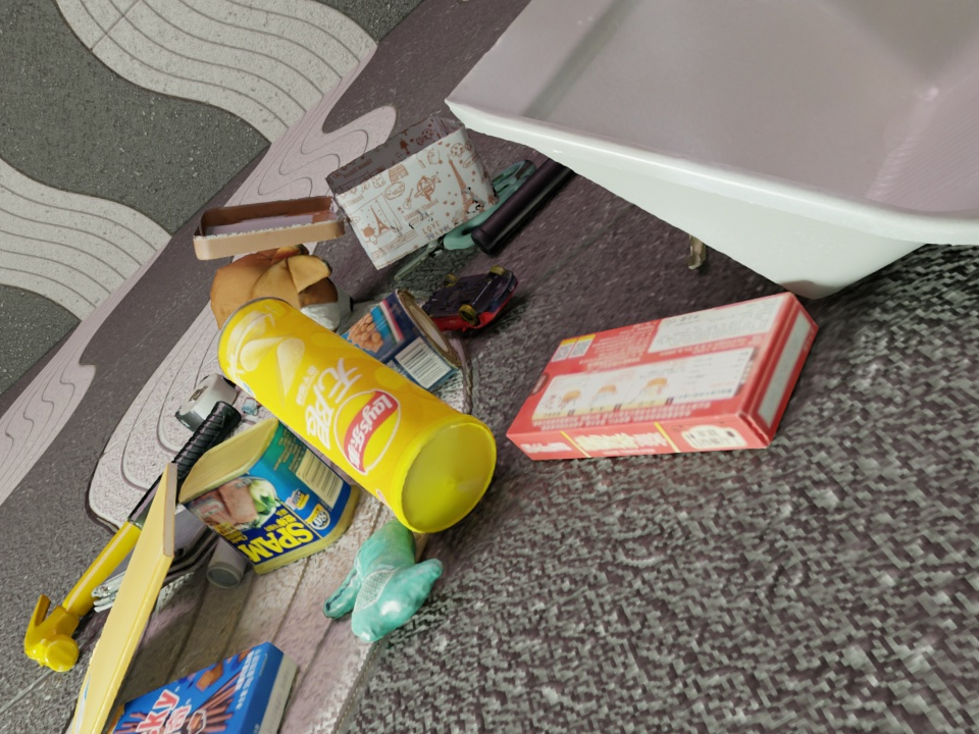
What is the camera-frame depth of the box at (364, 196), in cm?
88.0
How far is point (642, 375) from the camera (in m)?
0.46
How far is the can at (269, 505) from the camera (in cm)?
65.4
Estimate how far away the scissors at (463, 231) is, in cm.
89.7
